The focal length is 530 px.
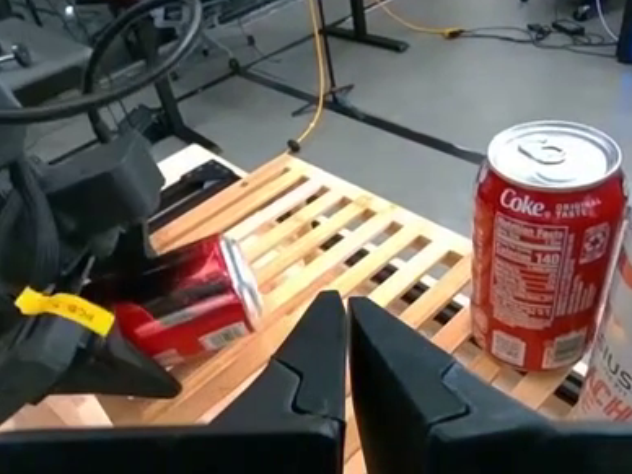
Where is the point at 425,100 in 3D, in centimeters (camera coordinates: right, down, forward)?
(54.7, -68.3, 262.3)

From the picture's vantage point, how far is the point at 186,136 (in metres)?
2.715

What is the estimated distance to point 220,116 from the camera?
2854mm

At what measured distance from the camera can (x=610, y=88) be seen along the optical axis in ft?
7.950

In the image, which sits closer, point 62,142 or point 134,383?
point 134,383

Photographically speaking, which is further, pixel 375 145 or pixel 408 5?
pixel 408 5

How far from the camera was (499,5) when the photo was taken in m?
3.395

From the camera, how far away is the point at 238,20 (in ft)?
11.949

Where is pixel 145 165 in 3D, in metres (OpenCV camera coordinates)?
(-0.095, -0.040, 0.291)

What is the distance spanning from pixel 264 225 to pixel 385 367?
363 millimetres

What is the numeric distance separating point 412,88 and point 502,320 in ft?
8.609

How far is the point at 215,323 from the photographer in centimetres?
30.9

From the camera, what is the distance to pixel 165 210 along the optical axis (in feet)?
2.500

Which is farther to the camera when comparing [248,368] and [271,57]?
[271,57]

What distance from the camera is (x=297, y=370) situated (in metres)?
0.071

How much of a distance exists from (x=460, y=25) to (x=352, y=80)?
2.900ft

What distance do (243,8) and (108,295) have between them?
3718mm
